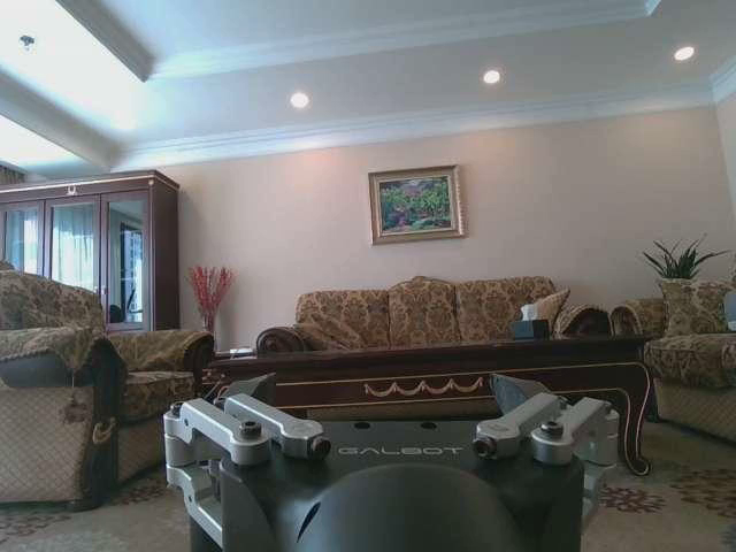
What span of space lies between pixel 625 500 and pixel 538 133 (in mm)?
3311

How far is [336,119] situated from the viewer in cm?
411.0

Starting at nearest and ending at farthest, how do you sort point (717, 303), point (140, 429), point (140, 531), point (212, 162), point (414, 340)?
1. point (140, 531)
2. point (140, 429)
3. point (717, 303)
4. point (414, 340)
5. point (212, 162)

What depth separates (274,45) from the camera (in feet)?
10.47

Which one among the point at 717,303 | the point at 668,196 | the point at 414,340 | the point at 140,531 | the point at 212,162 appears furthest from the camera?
the point at 212,162

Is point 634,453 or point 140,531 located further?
point 634,453

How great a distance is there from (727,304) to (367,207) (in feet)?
8.74

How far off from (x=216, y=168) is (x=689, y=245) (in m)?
4.21

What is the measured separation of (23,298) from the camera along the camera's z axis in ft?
7.08

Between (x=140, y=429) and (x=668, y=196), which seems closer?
(x=140, y=429)

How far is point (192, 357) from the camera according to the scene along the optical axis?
2.51 metres

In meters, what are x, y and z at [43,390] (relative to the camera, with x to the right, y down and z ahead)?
(-1.174, 0.408, 1.644)

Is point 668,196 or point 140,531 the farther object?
point 668,196

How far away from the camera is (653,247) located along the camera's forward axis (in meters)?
3.73

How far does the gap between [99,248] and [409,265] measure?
267.5cm

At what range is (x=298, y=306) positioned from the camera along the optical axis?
3.73 m

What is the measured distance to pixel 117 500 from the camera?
1761 mm

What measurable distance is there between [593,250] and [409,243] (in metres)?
1.55

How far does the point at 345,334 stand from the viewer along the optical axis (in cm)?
316.7

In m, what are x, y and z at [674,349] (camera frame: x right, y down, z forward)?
(1.479, 0.328, 2.107)

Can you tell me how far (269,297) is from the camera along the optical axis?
405.5cm

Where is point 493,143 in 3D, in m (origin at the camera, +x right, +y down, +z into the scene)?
(1.175, -1.217, 3.995)

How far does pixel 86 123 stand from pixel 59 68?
807 mm
